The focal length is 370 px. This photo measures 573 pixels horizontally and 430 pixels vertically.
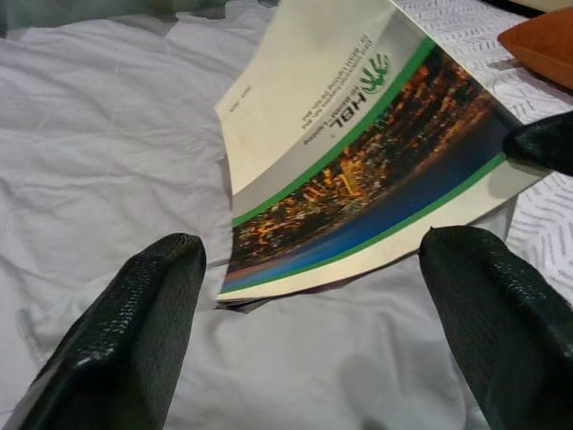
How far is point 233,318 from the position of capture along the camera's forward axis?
259 millimetres

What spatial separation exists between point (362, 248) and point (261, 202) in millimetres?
125

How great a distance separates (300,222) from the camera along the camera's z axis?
0.947ft

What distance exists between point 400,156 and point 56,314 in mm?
331

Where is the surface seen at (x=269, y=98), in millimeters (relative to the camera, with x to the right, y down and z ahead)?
(-21, -113, 347)

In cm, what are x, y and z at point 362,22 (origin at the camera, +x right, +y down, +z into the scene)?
(5.1, -14.0, 25.8)

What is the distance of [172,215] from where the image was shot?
416mm

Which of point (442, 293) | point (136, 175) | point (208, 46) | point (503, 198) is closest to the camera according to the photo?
point (442, 293)

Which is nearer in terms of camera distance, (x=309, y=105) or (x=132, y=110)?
(x=309, y=105)

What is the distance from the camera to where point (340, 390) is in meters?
0.207

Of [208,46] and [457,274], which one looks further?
[208,46]

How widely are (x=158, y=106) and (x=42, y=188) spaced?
22.3 centimetres

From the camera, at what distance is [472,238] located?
8.4 cm

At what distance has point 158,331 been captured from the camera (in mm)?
68

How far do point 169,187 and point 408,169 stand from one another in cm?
32.0

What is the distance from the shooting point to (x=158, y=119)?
0.561m

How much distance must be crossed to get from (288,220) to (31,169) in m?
0.398

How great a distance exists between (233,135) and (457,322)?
0.333m

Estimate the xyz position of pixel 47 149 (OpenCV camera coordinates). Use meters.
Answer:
(-0.349, -0.097, 0.510)

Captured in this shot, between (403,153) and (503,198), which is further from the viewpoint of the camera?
(403,153)

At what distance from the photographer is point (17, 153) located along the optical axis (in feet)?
1.649

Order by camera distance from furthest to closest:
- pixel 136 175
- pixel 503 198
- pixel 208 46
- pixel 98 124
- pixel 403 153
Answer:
pixel 208 46 > pixel 98 124 > pixel 136 175 > pixel 403 153 > pixel 503 198

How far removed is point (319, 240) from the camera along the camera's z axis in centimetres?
26.5
